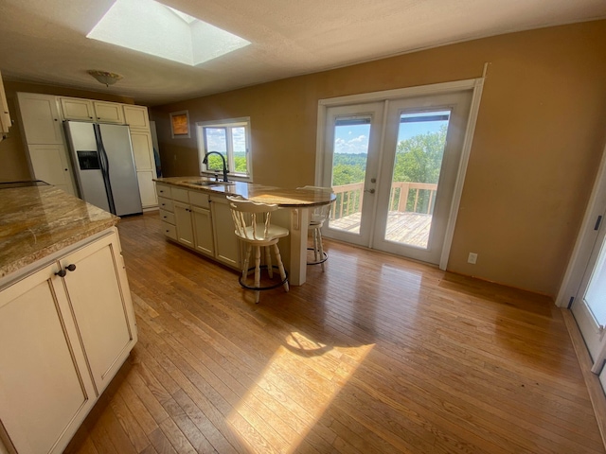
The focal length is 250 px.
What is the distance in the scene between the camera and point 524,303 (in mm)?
2232

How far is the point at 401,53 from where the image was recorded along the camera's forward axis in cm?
262

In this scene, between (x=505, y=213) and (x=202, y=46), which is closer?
(x=505, y=213)

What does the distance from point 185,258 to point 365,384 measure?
2.46 meters

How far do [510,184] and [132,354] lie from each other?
3.39 meters

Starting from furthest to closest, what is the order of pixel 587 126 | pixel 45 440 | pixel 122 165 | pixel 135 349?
1. pixel 122 165
2. pixel 587 126
3. pixel 135 349
4. pixel 45 440

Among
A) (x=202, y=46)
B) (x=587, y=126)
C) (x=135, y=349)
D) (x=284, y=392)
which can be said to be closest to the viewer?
(x=284, y=392)

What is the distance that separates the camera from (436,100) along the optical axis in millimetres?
2584

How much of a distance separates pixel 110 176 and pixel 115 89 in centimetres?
160

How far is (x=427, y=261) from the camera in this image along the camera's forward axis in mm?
2965

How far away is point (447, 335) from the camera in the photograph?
5.98 ft

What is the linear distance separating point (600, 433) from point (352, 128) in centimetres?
317

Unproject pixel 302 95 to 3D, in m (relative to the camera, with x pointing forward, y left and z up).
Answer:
(3.46, 0.01, 1.86)

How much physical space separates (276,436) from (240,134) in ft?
15.2

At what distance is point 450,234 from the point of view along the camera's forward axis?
2.71m

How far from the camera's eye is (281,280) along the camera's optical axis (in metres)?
2.42

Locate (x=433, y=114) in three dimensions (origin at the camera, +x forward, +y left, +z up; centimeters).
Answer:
(265, -140, 121)

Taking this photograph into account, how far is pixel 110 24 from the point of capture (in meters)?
2.38

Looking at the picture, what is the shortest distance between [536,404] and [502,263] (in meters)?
1.51

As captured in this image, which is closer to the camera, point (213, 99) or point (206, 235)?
point (206, 235)

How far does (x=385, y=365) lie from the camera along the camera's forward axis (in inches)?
61.1

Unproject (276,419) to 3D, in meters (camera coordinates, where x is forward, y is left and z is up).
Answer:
(1.23, 0.14, -0.96)

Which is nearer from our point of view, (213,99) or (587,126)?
(587,126)
